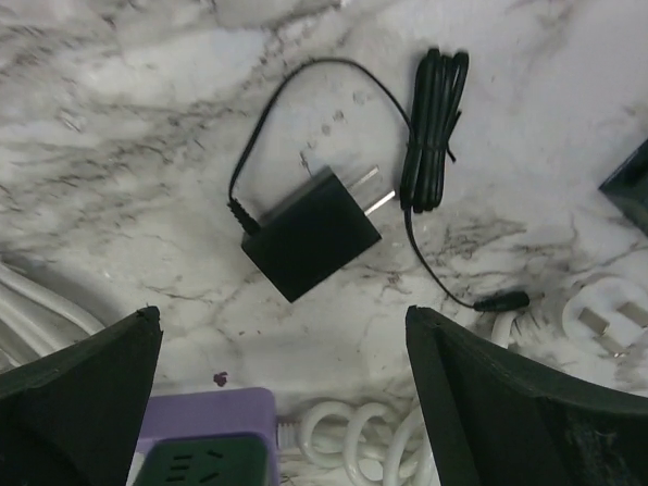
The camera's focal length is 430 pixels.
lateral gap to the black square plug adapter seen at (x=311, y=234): Right: 1 cm.
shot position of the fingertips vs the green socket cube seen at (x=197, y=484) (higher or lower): Higher.
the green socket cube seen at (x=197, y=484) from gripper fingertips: 8 cm.
